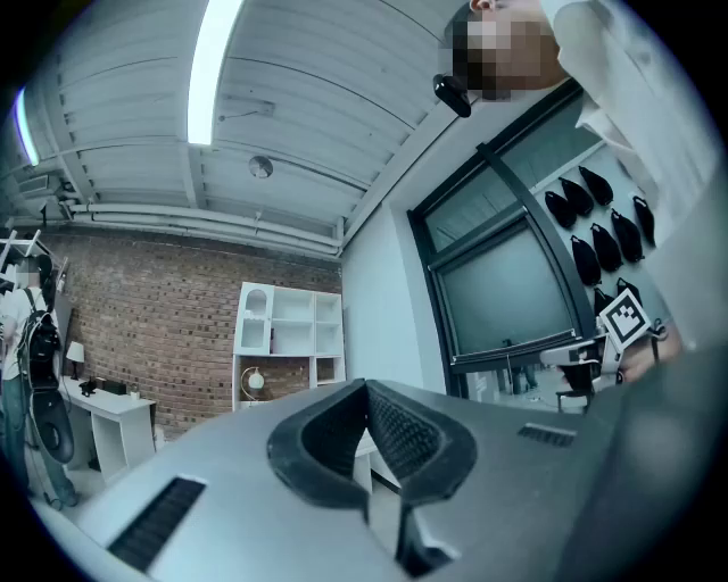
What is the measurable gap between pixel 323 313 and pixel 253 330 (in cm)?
83.7

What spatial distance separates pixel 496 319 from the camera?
3.182 ft

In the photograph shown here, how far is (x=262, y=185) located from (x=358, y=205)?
1.14 metres

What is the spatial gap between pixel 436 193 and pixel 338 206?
3.804 ft

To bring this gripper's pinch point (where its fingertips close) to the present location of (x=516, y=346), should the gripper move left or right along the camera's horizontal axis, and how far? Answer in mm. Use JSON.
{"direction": "right", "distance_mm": 887}

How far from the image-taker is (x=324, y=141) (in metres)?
1.25

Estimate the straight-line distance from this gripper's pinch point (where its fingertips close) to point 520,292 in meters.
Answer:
1.22

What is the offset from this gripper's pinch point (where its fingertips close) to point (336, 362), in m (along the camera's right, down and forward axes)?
(-0.308, 0.715, 1.676)

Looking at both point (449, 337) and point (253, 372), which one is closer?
point (449, 337)

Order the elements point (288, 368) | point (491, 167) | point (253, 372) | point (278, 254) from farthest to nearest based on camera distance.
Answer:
point (278, 254)
point (288, 368)
point (253, 372)
point (491, 167)

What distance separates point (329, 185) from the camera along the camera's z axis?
1.71 meters

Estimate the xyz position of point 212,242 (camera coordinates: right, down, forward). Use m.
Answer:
(-1.838, -0.603, 1.639)

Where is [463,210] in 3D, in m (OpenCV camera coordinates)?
(0.891, -0.727, 1.319)

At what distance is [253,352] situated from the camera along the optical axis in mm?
1272

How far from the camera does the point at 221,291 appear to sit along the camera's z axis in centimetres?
155.3

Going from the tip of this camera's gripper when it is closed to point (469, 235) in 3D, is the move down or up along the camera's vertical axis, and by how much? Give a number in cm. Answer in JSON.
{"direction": "up", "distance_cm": 46.6}

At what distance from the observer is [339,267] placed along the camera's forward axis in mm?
2487

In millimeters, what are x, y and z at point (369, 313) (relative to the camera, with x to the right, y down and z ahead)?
(56, 212, 1702)

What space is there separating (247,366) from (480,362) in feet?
6.64

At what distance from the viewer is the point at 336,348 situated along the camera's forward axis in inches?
71.23

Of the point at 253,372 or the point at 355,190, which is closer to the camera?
the point at 253,372

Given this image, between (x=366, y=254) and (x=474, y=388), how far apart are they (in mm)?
1657

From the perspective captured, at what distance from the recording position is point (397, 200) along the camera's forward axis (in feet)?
5.29

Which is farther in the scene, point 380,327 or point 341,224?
point 341,224

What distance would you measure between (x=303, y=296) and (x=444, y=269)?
4.679ft

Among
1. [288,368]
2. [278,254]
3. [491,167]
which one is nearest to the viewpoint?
[491,167]

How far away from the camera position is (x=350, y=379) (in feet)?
6.15
